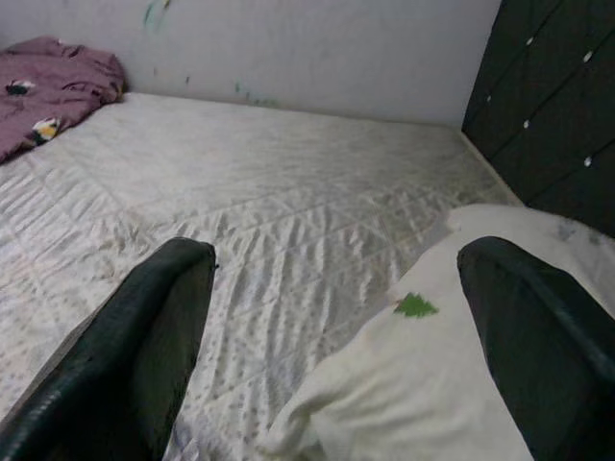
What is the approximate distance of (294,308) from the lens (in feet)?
1.948

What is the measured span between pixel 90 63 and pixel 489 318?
152.4cm

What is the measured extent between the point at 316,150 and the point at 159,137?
17.21 inches

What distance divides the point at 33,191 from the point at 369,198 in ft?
2.342

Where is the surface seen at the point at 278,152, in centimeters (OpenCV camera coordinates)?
(-8.0, -20.0, 107.0)

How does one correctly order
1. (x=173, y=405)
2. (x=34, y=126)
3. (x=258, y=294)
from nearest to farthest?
(x=173, y=405) → (x=258, y=294) → (x=34, y=126)

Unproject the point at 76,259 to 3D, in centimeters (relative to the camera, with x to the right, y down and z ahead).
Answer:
(-38.0, 5.7, 64.2)

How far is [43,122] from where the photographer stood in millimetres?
1038

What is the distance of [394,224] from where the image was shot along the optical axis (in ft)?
2.708

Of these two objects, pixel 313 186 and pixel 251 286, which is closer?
pixel 251 286

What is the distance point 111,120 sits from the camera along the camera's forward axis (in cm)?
114.6

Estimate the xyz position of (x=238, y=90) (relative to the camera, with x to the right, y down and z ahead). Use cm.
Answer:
(-24.4, -47.9, 139.3)

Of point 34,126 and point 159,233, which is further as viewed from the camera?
point 34,126

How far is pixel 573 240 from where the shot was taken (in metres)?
0.543

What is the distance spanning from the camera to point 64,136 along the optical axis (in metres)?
1.025

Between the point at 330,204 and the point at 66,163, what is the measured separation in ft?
2.030

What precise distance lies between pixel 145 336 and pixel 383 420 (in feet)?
1.111

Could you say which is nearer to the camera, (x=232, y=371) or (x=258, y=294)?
(x=232, y=371)

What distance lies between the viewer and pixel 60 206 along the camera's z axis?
2.516 feet

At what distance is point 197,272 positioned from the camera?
0.088 metres

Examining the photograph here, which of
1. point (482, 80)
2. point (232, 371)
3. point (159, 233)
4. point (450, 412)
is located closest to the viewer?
point (450, 412)

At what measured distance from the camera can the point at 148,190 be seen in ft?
2.773

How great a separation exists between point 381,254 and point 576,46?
0.618 m
